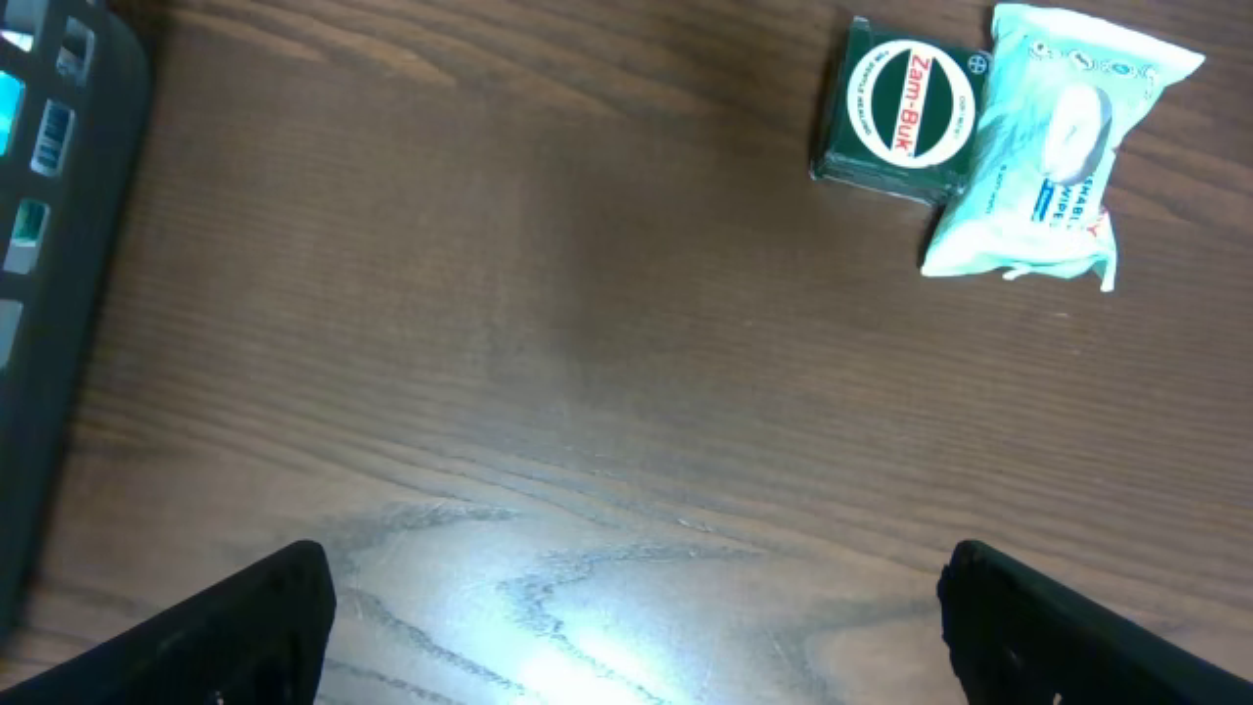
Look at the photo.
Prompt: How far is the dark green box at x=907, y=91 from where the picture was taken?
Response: 26.7 cm

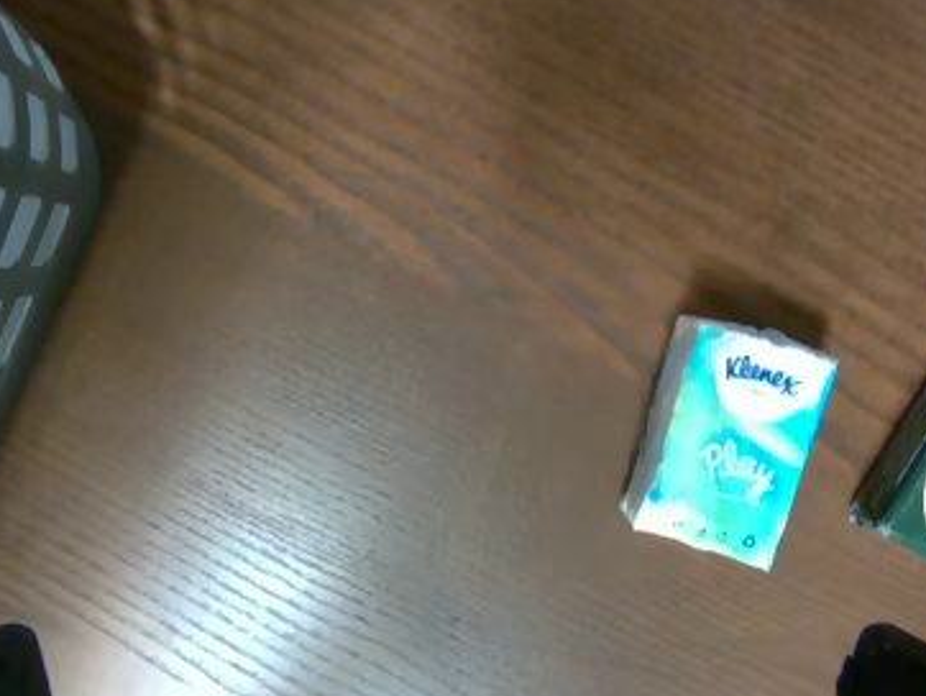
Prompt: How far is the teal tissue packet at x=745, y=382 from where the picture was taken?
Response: 27.3 cm

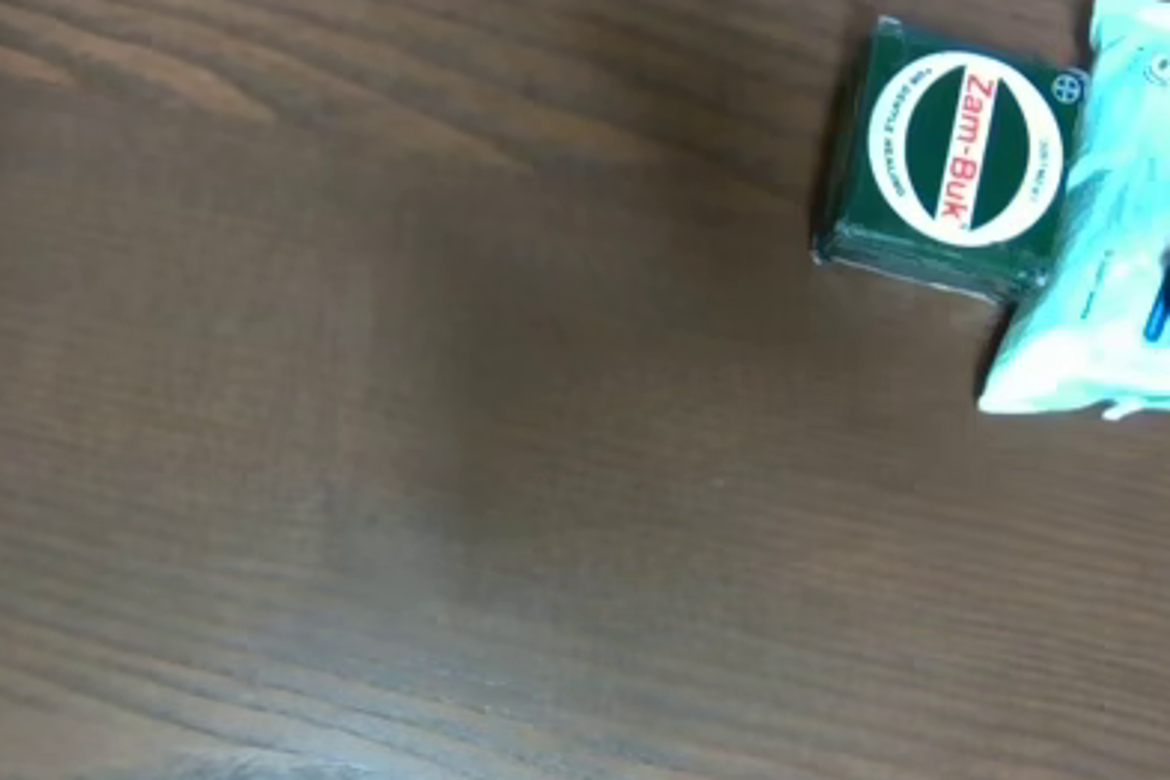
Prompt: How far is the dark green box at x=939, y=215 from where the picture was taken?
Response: 26.5 cm

